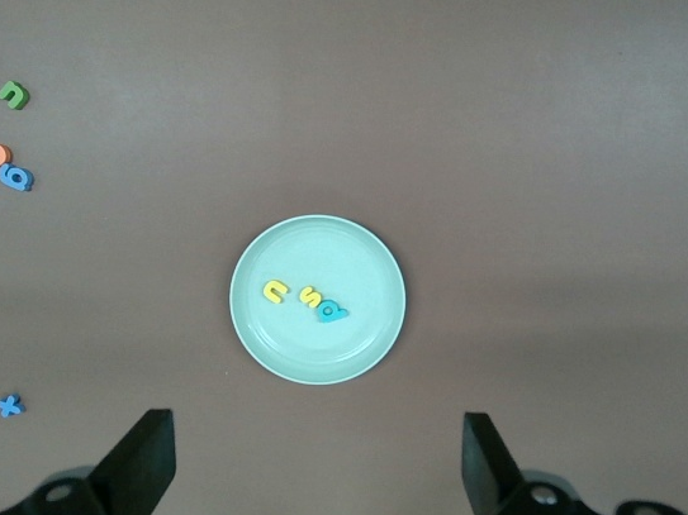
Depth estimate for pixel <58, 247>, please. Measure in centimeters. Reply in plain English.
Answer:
The distance between the lens and pixel <58, 247> is 58.1 centimeters.
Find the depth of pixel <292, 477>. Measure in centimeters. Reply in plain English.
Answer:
The distance from the camera to pixel <292, 477> is 62.5 centimeters.
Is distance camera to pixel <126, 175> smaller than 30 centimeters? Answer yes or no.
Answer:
No
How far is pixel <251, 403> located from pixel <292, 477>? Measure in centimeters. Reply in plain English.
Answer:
Measured point to point, pixel <251, 403> and pixel <292, 477> are 11.2 centimeters apart.
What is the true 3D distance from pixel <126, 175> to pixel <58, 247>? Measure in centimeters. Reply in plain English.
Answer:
Between pixel <126, 175> and pixel <58, 247>, the distance is 12.0 centimeters.
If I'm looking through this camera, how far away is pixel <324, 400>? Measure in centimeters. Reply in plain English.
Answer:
Pixel <324, 400> lies at roughly 60.5 centimeters from the camera.
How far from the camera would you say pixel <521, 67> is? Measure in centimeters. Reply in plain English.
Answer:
From the lens, pixel <521, 67> is about 52.9 centimeters away.
